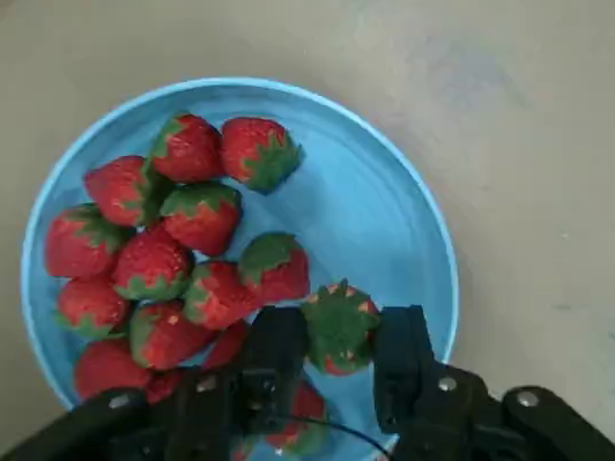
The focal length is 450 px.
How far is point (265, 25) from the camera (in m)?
0.210
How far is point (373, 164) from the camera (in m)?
0.207
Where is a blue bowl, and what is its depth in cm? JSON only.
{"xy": [361, 209], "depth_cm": 21.6}
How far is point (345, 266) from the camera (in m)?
0.221
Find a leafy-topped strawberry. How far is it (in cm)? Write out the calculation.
Location: (340, 313)
Endpoints: (336, 284), (349, 373)
Apparent span = sqrt((349 - 336)**2 + (373 - 284)**2) = 90 px
True span ~ 2.8 cm
Distance = focal length * true span / apparent span = 450 * 2.8 / 90 = 14.0 cm
